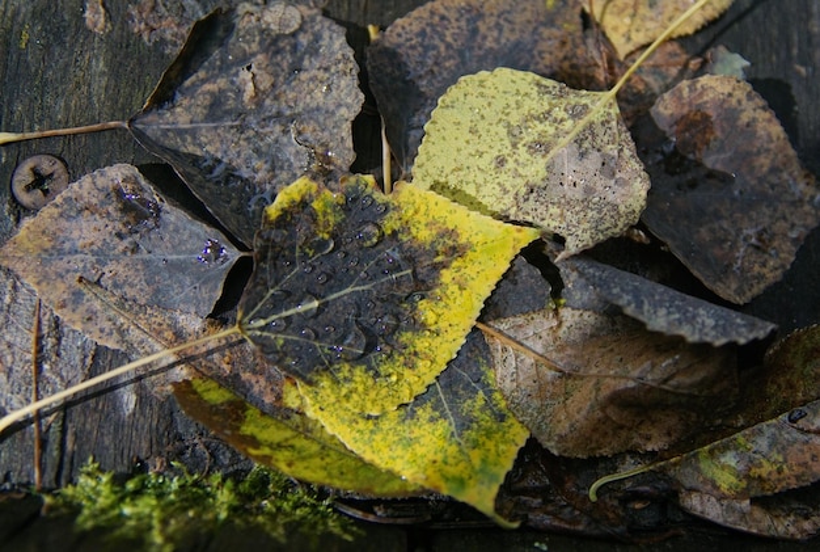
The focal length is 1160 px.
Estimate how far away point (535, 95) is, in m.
0.193
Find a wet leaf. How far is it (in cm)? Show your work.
Location: (370, 287)
Edges: (241, 329), (535, 235)
Size in the image = √((535 − 241)² + (329 − 235)²) = 309 px
Actual size ≈ 4.8 cm
Distance from the camera = focal length × actual size / size in the image = 1160 × 4.8 / 309 = 18.0 cm
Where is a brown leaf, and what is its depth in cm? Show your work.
Location: (608, 382)
Edges: (495, 366), (731, 397)
Size in the image = √((731 − 495)² + (397 − 366)²) = 238 px
Actual size ≈ 3.8 cm
Distance from the camera = focal length × actual size / size in the image = 1160 × 3.8 / 238 = 18.5 cm
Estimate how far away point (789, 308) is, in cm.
20.7
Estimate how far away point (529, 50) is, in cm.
20.3
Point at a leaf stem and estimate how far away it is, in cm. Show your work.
Location: (616, 479)
Edges: (590, 491), (655, 464)
Size in the image = √((655 − 590)² + (491 − 464)²) = 70 px
Actual size ≈ 1.1 cm
Distance from the camera = focal length × actual size / size in the image = 1160 × 1.1 / 70 = 18.2 cm
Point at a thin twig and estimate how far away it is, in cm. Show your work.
Location: (36, 399)
Edges: (37, 298), (38, 492)
Size in the image = √((38 − 37)² + (492 − 298)²) = 194 px
Actual size ≈ 3.0 cm
Distance from the camera = focal length × actual size / size in the image = 1160 × 3.0 / 194 = 17.9 cm
